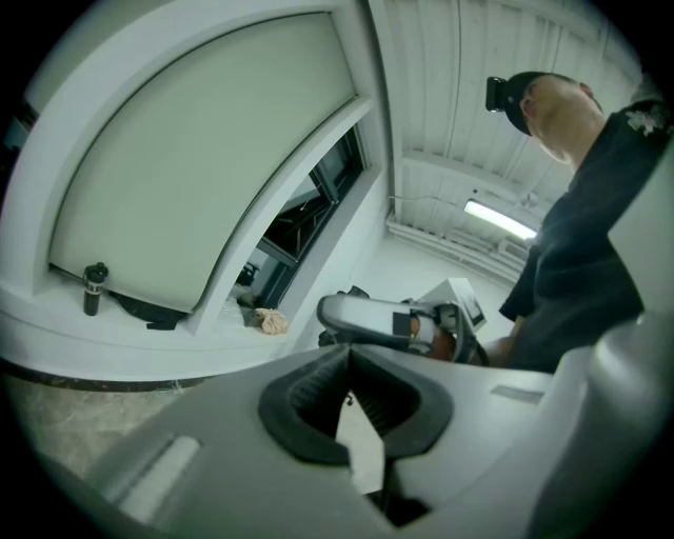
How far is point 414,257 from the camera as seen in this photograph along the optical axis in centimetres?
260.0

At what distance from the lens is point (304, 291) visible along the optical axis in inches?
54.74

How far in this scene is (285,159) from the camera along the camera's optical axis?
767mm

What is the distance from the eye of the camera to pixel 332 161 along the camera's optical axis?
4.928ft

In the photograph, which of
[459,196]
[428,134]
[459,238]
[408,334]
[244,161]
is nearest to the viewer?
[408,334]

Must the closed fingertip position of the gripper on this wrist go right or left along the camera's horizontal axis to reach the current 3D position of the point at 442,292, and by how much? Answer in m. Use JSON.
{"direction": "right", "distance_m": 0.105}

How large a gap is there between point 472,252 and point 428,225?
32.87 inches

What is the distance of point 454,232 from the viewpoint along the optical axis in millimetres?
2140

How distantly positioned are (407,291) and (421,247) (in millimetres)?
806

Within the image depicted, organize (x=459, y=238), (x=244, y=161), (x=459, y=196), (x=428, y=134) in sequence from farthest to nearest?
(x=459, y=238)
(x=459, y=196)
(x=428, y=134)
(x=244, y=161)

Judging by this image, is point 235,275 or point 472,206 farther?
point 472,206

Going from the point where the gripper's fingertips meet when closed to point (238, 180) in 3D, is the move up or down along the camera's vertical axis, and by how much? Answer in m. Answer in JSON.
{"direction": "up", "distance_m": 0.457}

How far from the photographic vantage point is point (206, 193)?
1.683ft

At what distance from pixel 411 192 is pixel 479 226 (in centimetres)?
110.0

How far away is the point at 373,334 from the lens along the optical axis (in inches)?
4.49

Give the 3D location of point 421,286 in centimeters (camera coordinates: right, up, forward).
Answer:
(132.9, -32.0, 242.7)

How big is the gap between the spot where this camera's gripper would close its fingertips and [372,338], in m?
0.02

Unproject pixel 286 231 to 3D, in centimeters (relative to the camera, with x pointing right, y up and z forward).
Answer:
(-55.2, 37.5, 156.4)

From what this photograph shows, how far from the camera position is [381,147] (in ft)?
4.42

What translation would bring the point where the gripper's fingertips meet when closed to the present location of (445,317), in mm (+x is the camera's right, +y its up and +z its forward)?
(97, 3, 28)

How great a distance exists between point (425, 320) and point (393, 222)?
260.0cm

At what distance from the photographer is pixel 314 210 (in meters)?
1.56

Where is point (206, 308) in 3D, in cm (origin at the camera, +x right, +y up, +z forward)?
(-64.0, -20.0, 61.6)

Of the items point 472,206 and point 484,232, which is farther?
point 484,232

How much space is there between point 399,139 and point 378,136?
0.20 metres

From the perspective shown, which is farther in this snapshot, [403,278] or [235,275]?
[403,278]

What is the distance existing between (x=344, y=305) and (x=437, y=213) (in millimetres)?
2562
